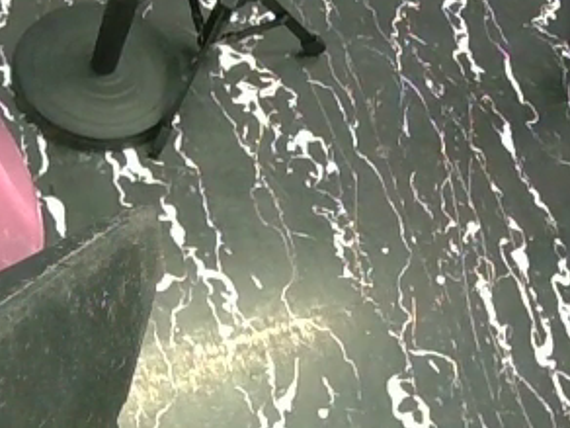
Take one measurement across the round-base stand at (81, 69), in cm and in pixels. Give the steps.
Physical size ≈ 10.8 cm
Opposite edges: (23, 34), (164, 118)
Size in the image = √((164 − 23)² + (118 − 34)²) = 164 px
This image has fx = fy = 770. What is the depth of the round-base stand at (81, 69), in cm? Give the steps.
Depth = focal length × physical size / size in the image = 770 × 10.8 / 164 = 50.7 cm
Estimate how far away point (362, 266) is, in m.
0.553
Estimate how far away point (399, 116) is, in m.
0.629
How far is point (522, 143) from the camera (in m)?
0.677
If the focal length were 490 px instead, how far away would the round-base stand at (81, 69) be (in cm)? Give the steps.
Depth = focal length × physical size / size in the image = 490 × 10.8 / 164 = 32.3 cm
